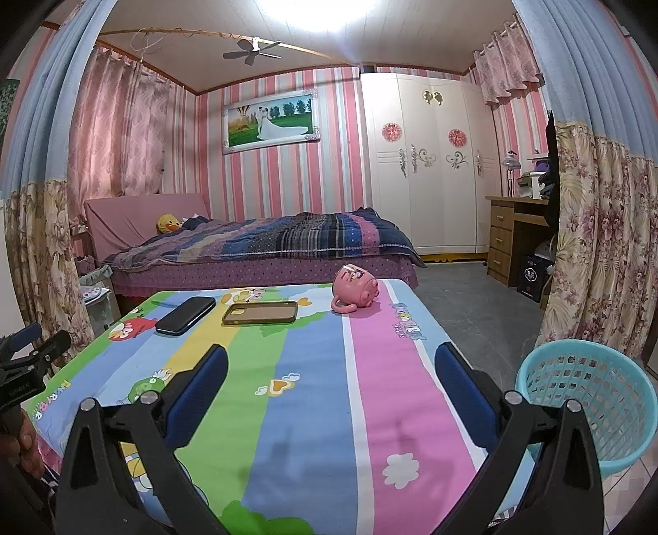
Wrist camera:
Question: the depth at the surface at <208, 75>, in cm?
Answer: 233.2 cm.

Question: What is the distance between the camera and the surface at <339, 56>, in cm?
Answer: 231.2 cm.

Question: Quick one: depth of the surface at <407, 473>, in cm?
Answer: 16.1 cm.

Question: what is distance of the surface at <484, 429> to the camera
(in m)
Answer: 0.061 m.

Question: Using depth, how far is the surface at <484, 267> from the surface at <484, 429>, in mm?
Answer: 2718 mm.

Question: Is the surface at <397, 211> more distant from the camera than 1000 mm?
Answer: Yes.

